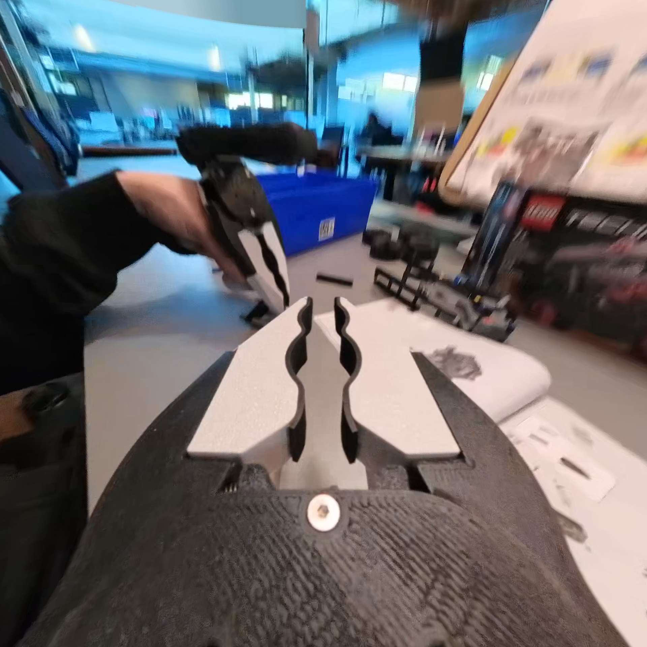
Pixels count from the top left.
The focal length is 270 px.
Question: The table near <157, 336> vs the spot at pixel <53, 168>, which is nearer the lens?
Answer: It looks like the table near <157, 336> is nearer.

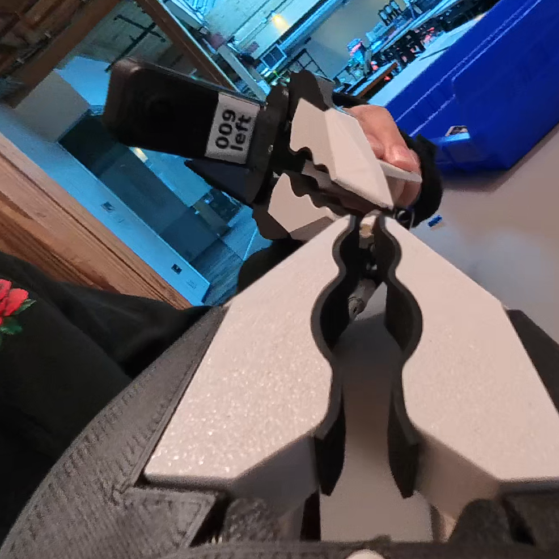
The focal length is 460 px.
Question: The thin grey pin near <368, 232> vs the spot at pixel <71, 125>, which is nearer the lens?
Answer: It looks like the thin grey pin near <368, 232> is nearer.

